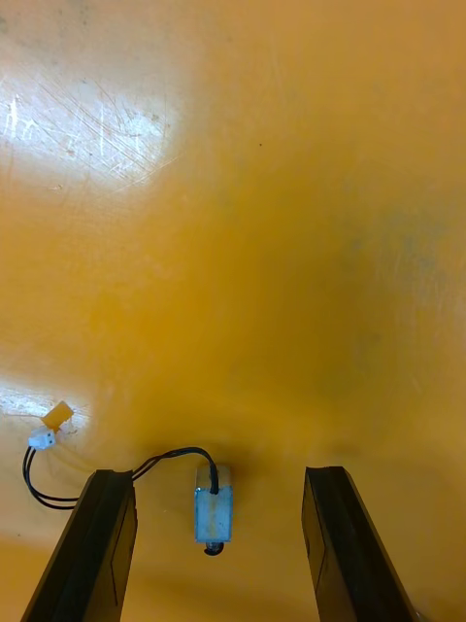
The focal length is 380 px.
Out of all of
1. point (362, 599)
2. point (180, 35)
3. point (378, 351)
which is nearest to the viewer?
point (362, 599)

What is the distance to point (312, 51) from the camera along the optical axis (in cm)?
8.9

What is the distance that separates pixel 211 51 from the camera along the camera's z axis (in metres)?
0.089

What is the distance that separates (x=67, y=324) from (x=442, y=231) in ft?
0.341

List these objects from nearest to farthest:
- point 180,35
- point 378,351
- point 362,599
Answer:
point 362,599 < point 180,35 < point 378,351

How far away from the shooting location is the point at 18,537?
0.413ft

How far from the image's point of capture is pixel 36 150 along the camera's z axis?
9.4 cm

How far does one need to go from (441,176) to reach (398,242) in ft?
0.062

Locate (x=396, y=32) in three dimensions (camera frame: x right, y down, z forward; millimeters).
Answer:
(40, -63, 88)

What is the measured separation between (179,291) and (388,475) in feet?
0.287

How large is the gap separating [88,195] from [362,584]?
10.2 cm

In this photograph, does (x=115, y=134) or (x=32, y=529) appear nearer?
(x=115, y=134)

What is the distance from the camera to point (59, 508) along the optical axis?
123 mm

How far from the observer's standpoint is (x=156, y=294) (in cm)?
10.4

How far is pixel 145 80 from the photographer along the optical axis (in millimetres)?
90

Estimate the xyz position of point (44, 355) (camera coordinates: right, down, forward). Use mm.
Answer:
(-51, 15, 108)

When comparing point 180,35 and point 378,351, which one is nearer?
point 180,35

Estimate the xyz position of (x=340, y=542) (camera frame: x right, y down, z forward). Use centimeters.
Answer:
(2.4, 4.9, 7.6)

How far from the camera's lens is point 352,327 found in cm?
10.6

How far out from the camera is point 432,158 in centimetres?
9.5

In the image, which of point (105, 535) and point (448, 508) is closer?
point (105, 535)

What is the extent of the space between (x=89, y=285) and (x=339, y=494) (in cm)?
8.2

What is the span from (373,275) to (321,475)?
0.053m
